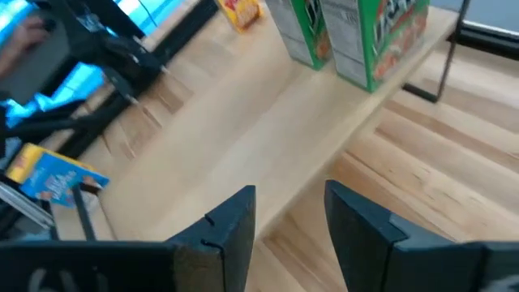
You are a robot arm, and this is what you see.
> The green cereal box located at (375, 27) left of the gripper?
nope
> how much further forward from the gripper tips to the green cereal box located at (375, 27)
I need it in centimetres. Roughly is fine. Don't use digits.
eleven centimetres
> The green cereal box located at (375, 27): does the gripper go up or down in its camera picture to point straight at it?
up
